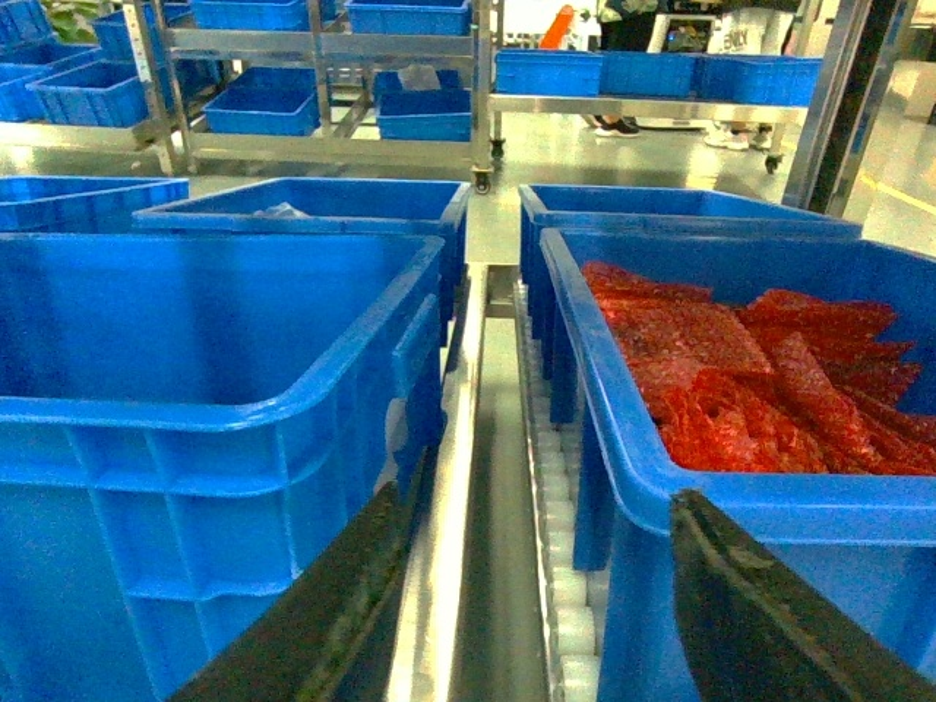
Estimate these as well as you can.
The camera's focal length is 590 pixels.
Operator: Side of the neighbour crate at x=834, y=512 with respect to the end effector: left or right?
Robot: right
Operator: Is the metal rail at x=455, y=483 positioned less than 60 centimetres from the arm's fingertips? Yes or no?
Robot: Yes.
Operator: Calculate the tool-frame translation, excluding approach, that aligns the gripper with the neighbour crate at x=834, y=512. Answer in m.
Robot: 0.095 right, 0.055 down
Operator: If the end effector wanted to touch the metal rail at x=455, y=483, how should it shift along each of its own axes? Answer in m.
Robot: 0.034 left, 0.258 down, 0.292 forward
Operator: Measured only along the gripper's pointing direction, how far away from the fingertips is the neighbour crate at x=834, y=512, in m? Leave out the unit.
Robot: 0.053
